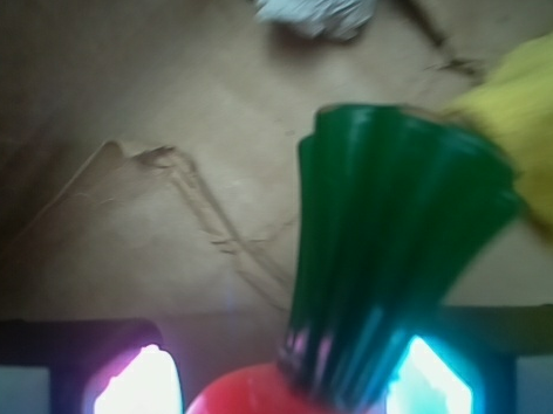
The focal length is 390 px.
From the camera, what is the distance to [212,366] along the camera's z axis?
0.11 metres

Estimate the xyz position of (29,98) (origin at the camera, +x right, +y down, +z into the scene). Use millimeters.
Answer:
(-70, -31, 105)

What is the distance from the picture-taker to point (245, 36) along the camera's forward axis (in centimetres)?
12.6

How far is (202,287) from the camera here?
11.7cm

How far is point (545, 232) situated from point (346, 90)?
3.12 inches

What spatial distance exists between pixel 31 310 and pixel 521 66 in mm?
154

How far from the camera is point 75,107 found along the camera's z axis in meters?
0.11

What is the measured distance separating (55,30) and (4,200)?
0.05m

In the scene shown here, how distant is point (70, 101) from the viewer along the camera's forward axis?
0.367ft

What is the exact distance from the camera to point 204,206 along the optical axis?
0.12m

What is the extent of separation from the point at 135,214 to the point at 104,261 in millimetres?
17

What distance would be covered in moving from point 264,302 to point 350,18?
88mm

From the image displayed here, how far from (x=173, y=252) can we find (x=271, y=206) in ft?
0.11

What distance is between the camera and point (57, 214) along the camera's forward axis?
11.9 cm

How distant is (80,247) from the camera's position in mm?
119

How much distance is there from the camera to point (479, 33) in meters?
0.13

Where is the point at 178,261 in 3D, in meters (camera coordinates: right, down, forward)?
(-0.030, 0.017, 0.118)

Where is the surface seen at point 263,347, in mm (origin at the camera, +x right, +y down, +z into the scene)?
(-4, 42, 115)
